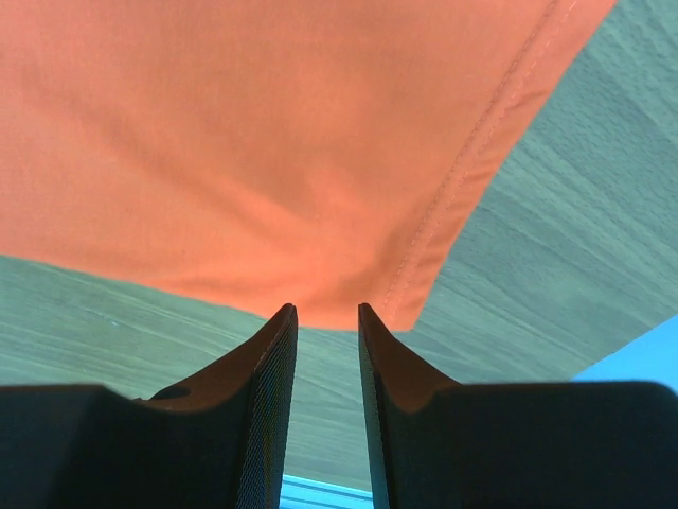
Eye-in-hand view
is the surface at 233,145 closer than 27 centimeters to the camera
Answer in JSON.
Answer: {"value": true}
What is the distance between the camera and the surface at 22,197 in centimetres? Answer in JSON.
Answer: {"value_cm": 16.6}
Which is the closer of the two, the surface at 654,168 or the surface at 81,77? Answer in JSON.
Answer: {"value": "surface at 81,77"}
Which is the more distant of the surface at 215,483 and the surface at 29,88? Answer in JSON.
Answer: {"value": "surface at 29,88"}
